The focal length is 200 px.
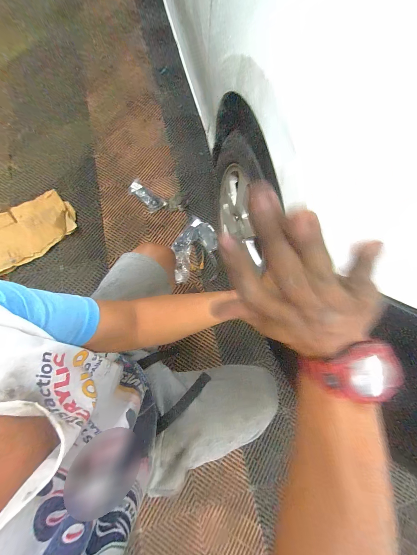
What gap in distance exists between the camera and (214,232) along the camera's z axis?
36.77 inches

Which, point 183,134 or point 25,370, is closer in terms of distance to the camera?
point 25,370

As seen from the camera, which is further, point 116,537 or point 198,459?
point 198,459

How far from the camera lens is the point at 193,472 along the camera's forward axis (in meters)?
0.721

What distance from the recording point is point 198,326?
0.359 meters

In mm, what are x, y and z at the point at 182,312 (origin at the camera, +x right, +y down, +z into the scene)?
(-44, 60, 347)

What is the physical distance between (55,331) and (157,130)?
1.232 metres

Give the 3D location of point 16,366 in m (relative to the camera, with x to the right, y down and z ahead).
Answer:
(-0.196, 0.090, 0.205)

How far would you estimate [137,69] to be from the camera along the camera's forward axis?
111.7 centimetres

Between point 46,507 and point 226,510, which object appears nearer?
point 46,507

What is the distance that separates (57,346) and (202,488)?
0.827m

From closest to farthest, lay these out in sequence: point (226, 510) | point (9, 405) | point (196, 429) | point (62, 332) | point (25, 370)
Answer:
1. point (9, 405)
2. point (25, 370)
3. point (62, 332)
4. point (196, 429)
5. point (226, 510)

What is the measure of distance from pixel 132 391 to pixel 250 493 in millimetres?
725

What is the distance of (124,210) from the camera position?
3.201 ft

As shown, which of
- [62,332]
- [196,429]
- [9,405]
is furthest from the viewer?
[196,429]

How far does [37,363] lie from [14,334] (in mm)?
39

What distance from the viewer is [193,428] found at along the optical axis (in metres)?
0.441

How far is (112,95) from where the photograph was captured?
104.0 centimetres

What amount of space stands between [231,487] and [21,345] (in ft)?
2.924

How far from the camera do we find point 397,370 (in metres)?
0.166

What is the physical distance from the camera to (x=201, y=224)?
91.8cm

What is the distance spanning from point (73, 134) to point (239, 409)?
4.847 feet

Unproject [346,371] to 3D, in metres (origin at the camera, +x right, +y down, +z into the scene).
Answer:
(0.118, 0.079, 0.164)
